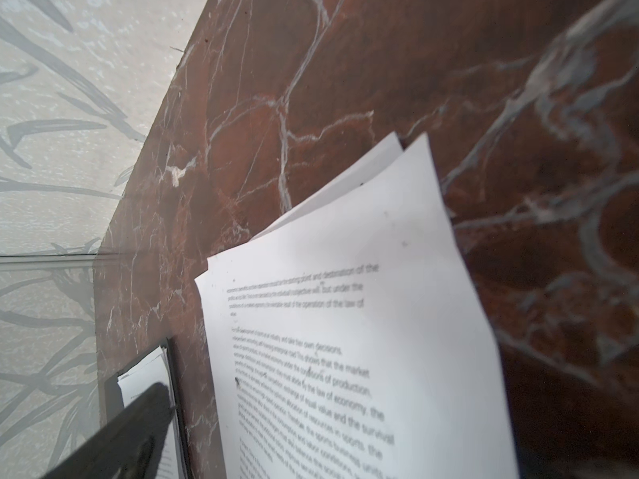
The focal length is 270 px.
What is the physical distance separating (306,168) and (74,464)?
0.14m

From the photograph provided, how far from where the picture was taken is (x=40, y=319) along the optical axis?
675 millimetres

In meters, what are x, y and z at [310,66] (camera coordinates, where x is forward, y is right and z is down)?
(0.149, -0.006, -0.089)

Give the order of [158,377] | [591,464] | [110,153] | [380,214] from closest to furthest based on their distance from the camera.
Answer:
1. [591,464]
2. [380,214]
3. [158,377]
4. [110,153]

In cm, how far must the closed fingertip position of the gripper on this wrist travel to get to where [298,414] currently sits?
7.4

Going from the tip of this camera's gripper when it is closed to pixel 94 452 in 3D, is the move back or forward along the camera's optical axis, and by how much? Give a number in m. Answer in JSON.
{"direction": "back", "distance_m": 0.033}

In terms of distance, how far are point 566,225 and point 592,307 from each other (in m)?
0.02

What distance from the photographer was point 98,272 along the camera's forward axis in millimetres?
651

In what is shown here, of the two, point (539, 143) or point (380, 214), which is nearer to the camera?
point (539, 143)

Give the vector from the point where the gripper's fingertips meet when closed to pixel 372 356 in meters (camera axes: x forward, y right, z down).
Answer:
(0.029, 0.032, -0.002)

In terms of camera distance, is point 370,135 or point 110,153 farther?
point 110,153

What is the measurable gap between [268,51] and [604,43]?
15.9 centimetres

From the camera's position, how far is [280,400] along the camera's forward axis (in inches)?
6.50

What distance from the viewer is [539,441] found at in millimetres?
85

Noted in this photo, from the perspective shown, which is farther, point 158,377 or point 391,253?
point 158,377

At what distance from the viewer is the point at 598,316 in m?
0.08

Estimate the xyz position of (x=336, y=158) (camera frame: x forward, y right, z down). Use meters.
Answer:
(0.137, 0.008, -0.038)

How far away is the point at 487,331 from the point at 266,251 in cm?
12.4

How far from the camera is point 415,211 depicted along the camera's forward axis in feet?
0.36

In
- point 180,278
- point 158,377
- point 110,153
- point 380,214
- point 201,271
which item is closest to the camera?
point 380,214

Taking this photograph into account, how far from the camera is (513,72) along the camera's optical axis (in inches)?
3.55

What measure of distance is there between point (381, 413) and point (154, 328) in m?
0.33

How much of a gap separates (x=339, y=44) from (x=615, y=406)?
159 millimetres

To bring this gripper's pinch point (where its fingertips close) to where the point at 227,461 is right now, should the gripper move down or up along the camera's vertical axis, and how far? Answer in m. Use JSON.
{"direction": "down", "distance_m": 0.113}

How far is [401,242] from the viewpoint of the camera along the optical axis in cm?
11.4

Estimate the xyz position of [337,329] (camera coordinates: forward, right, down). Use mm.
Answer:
(136, 8, 42)

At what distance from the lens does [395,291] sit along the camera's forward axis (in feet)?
0.38
